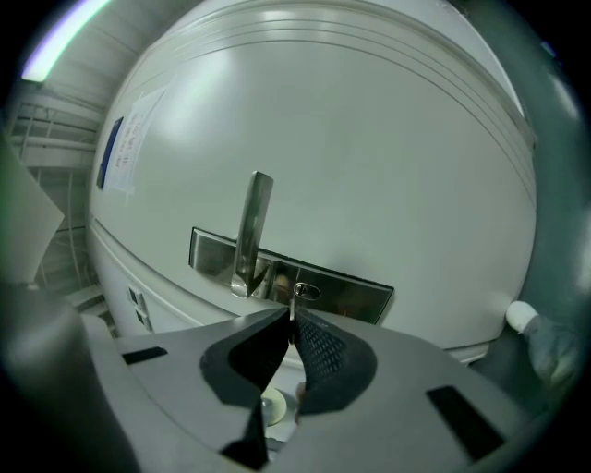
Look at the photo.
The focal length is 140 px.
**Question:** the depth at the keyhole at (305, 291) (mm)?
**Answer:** around 186 millimetres

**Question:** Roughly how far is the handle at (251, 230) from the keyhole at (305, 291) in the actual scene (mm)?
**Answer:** around 114 millimetres

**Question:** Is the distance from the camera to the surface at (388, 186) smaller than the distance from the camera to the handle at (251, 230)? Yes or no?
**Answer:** no

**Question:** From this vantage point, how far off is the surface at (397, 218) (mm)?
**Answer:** around 168 millimetres

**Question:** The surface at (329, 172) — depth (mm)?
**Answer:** around 171 millimetres

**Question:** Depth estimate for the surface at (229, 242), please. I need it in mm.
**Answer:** around 191 millimetres

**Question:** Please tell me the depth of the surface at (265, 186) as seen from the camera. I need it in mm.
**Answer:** around 122 millimetres

